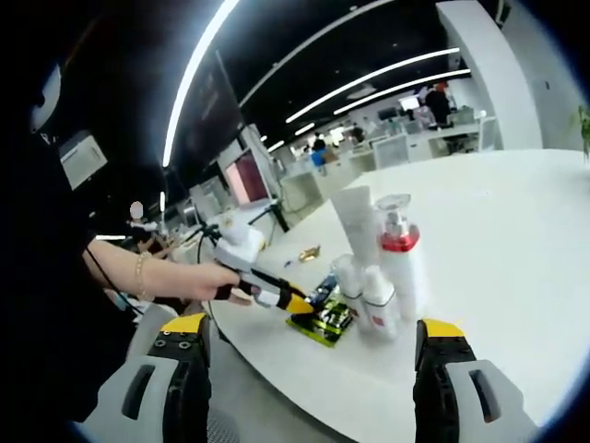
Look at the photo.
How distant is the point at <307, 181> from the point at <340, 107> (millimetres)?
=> 2596 mm.
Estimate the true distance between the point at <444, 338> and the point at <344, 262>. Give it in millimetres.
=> 147 mm.
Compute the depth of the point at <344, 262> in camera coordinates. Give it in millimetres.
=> 209 mm.
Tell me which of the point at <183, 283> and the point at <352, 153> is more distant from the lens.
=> The point at <352, 153>.
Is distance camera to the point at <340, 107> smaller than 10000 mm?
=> Yes.
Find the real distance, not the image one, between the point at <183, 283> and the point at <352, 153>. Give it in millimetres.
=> 2954 mm.
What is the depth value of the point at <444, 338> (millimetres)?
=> 66 mm.
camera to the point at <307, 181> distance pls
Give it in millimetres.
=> 3850 mm.
